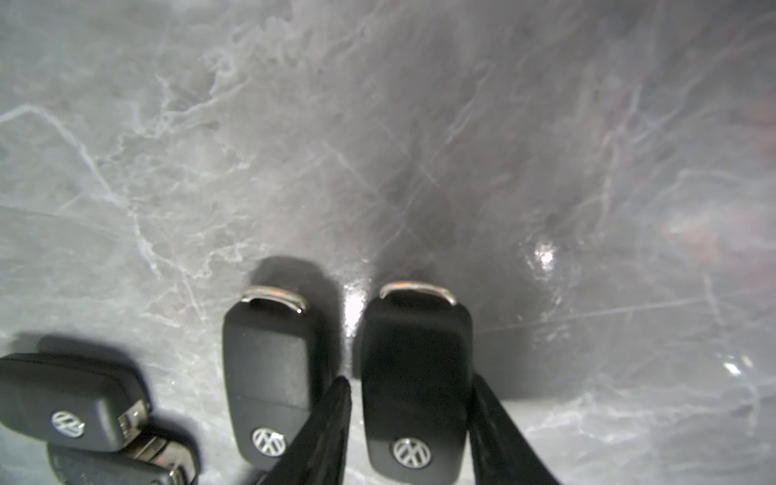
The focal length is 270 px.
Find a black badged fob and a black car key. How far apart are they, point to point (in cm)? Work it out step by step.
Black badged fob: pixel (416, 346), depth ≈ 7.4 cm
Black car key: pixel (74, 401), depth ≈ 10.4 cm
Difference in the image plane ≈ 13.3 cm
Depth difference = 10.4 - 7.4 = 3.0 cm
Distance = √(difference in the image plane² + depth difference²) = √(13.3² + 3.0²) = 13.6 cm
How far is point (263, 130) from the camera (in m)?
0.078
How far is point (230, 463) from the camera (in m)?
0.128
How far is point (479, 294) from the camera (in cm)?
8.4
